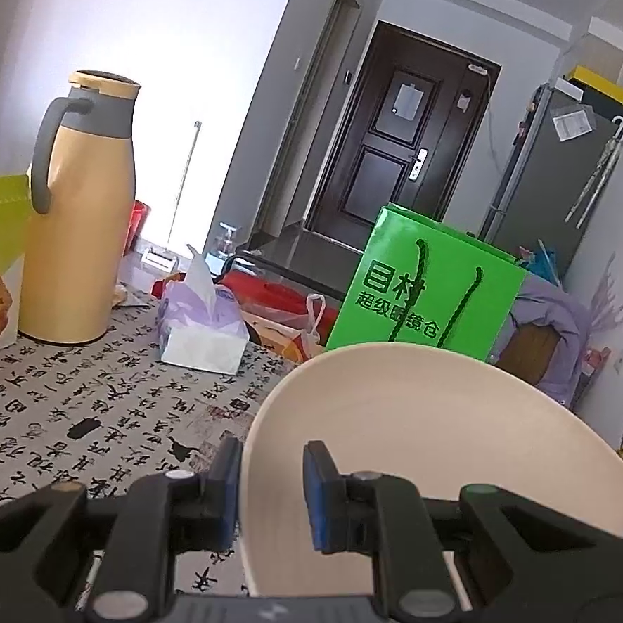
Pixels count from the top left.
<question>Give a pixel on a tissue pack, and its distance along the optical axis in mm. (Use absent if it's out of view.)</question>
<answer>(204, 333), 661 mm</answer>
<question>Can the camera see the yellow thermos right now? Return a boolean.</question>
<answer>true</answer>
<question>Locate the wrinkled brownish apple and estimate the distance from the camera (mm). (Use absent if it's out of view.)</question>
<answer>absent</answer>
<question>Where in the image do you see a green bag, and how far from the camera (in mm)? (Use absent if it's out of view.)</question>
<answer>(429, 291), 566 mm</answer>
